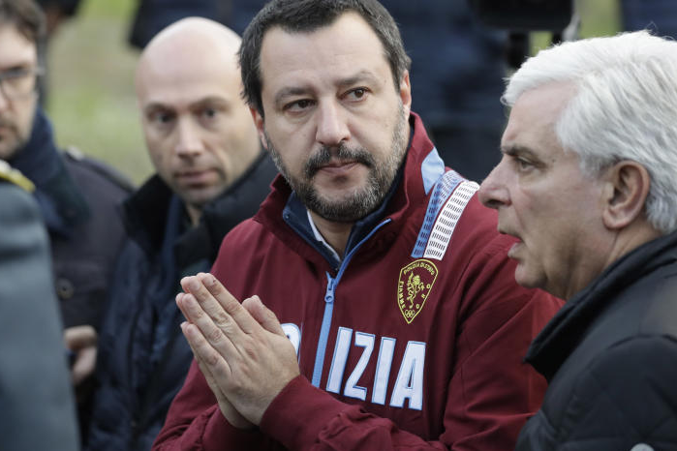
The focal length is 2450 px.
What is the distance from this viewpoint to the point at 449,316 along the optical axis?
5.15 metres

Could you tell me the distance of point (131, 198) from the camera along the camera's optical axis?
7.79 metres

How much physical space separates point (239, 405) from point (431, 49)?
7.40 metres

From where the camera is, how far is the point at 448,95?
488 inches

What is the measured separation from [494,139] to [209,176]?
4907mm

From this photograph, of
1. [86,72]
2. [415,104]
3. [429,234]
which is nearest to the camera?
[429,234]

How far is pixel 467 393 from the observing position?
5036 mm

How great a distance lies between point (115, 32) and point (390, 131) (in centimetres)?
2356

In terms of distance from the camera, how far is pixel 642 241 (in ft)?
15.0

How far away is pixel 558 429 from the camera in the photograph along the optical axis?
4127mm

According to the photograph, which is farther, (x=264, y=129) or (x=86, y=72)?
(x=86, y=72)

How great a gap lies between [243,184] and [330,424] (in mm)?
2384

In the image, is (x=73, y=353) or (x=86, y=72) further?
(x=86, y=72)

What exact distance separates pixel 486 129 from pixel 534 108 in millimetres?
7719

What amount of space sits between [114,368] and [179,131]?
91 cm

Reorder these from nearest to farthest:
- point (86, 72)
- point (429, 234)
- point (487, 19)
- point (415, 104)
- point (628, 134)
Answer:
point (628, 134), point (429, 234), point (487, 19), point (415, 104), point (86, 72)

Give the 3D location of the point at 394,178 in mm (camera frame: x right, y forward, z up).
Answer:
(129, 5642, 108)

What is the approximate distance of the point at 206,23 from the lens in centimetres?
829

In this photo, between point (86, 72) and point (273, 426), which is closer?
point (273, 426)

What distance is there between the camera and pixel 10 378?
3.32 meters

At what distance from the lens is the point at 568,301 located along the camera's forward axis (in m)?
4.51

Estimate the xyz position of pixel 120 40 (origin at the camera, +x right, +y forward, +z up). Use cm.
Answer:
(-249, 2802, 212)

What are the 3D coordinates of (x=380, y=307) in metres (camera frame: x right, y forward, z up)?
(0.09, 5.32, -0.18)
